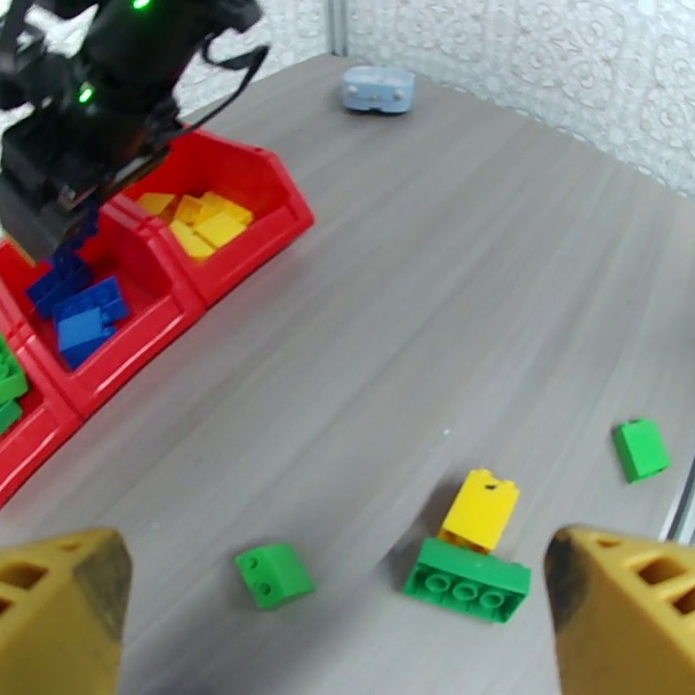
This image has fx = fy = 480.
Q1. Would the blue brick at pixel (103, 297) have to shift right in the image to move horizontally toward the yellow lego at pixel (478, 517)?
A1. yes

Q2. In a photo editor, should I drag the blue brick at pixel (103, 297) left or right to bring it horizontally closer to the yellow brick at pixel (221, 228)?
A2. right

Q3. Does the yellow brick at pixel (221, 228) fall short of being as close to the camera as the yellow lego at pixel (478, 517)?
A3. yes

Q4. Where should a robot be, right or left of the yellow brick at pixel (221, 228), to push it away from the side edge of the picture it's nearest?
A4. left

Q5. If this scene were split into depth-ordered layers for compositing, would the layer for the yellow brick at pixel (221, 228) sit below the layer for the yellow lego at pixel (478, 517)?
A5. yes

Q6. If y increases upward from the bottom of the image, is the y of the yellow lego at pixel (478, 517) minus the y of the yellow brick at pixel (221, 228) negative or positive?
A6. negative

